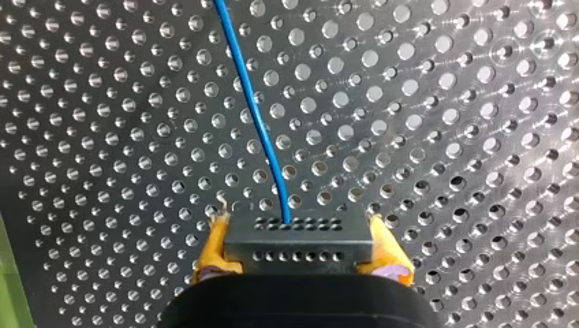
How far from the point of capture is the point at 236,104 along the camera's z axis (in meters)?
0.261

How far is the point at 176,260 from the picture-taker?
302mm

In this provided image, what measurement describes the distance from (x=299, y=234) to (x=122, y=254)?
239 millimetres

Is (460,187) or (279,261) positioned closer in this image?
(279,261)

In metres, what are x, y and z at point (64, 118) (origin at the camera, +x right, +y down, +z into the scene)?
(-0.159, -0.040, 0.290)

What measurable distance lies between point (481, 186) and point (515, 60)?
7.2 cm

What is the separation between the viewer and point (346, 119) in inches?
9.79

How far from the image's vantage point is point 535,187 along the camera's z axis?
237mm

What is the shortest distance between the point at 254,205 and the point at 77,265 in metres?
0.158

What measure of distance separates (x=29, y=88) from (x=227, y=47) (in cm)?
15.0

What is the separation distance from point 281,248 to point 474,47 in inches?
6.93

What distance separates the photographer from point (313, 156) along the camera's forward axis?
10.21 inches

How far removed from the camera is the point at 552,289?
0.251 meters

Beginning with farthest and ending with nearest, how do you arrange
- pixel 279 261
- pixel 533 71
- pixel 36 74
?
pixel 36 74
pixel 533 71
pixel 279 261

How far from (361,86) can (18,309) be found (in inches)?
13.30

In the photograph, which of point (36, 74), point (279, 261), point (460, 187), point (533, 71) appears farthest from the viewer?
point (36, 74)

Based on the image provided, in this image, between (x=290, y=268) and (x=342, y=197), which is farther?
(x=342, y=197)

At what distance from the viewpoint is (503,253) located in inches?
9.88

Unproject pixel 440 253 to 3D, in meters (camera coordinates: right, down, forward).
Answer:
(0.094, 0.049, 0.259)

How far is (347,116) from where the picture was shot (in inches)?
9.78

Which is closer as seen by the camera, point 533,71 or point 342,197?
point 533,71

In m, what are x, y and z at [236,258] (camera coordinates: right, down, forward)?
(-0.015, 0.023, 0.114)

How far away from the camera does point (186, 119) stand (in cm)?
27.1
